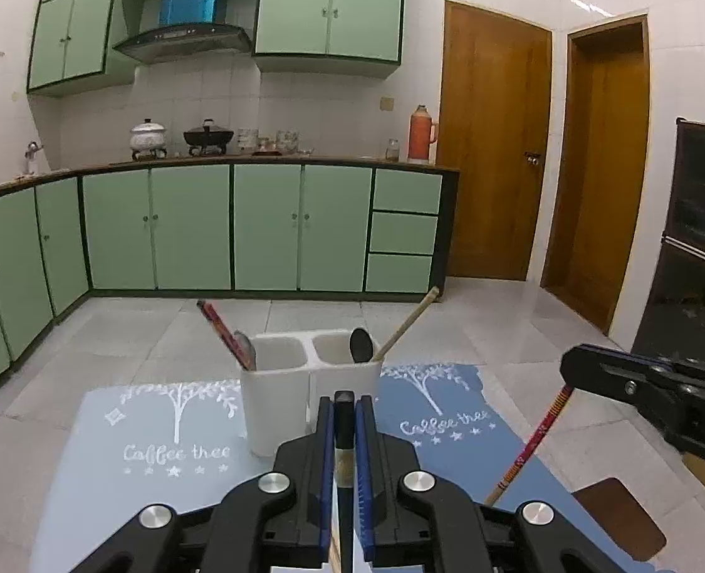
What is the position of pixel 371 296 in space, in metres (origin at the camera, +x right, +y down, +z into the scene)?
(0.110, 0.058, 2.177)

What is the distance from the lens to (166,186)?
1.819 meters

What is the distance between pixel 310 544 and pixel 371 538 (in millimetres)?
12

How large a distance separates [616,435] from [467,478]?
1.223 metres

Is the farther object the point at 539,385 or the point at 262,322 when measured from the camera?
the point at 262,322

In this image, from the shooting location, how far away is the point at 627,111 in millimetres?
1828

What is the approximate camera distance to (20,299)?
4.044ft

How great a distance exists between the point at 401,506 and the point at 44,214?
2.064 metres

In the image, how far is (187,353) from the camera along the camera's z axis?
1.507 metres

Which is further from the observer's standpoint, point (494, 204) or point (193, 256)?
point (494, 204)

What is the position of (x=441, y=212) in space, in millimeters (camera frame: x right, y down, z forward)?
(484, -406, 2032)

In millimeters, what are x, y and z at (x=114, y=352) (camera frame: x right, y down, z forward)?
(-1046, 276, 1444)

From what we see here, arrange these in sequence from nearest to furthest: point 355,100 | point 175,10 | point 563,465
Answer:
point 563,465 < point 175,10 < point 355,100

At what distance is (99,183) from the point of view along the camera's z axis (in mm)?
1751

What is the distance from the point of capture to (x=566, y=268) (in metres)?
2.679

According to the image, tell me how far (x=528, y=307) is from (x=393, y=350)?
1164mm

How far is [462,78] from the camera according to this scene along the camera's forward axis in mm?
2276

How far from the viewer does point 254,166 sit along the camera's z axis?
184.7cm

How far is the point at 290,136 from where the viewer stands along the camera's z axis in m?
1.917

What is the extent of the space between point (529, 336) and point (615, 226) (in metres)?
1.034

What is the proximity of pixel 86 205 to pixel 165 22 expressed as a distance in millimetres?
1182

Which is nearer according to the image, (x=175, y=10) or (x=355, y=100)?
(x=175, y=10)

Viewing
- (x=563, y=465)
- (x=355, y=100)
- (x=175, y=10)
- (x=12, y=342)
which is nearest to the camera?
(x=563, y=465)
